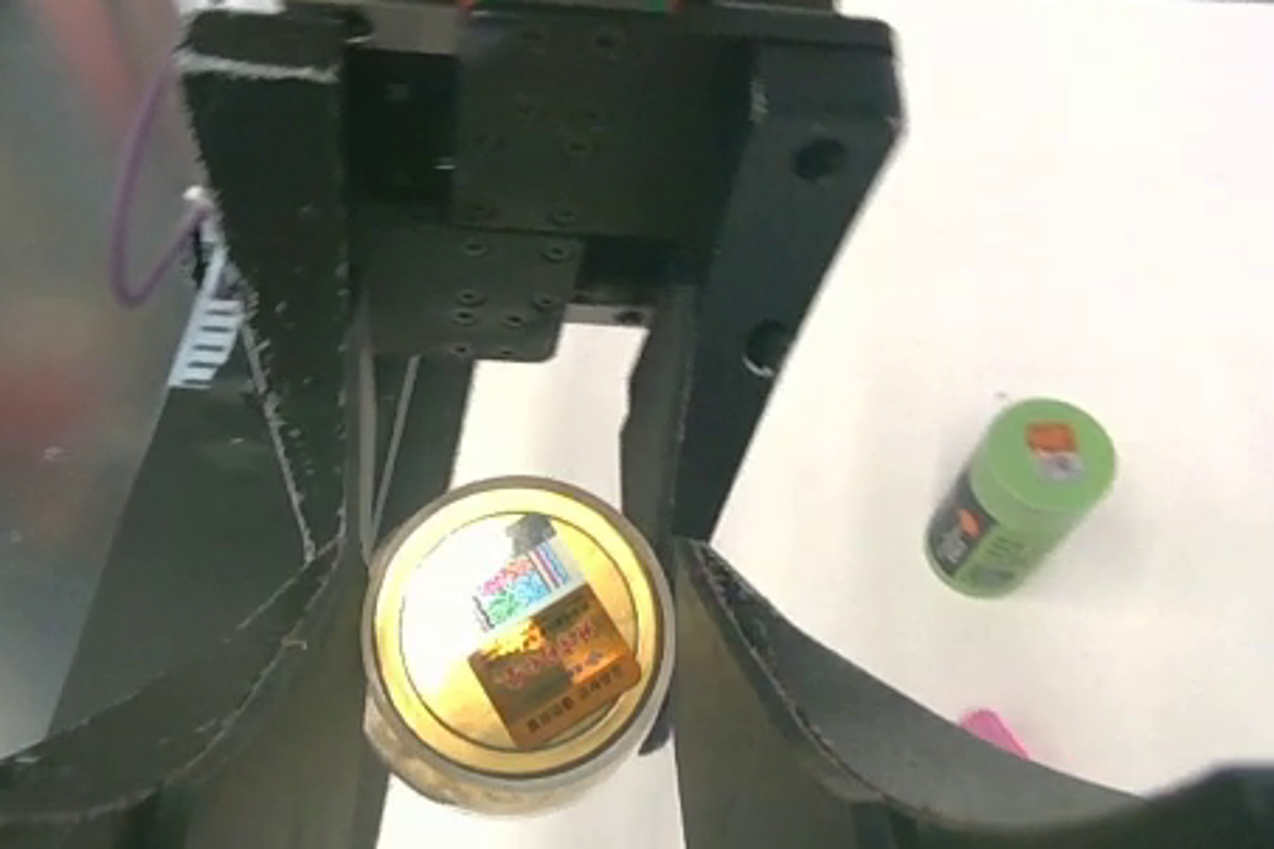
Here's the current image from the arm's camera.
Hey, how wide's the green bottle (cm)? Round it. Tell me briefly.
Around 5 cm across.

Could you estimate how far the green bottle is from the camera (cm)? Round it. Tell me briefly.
Close to 42 cm.

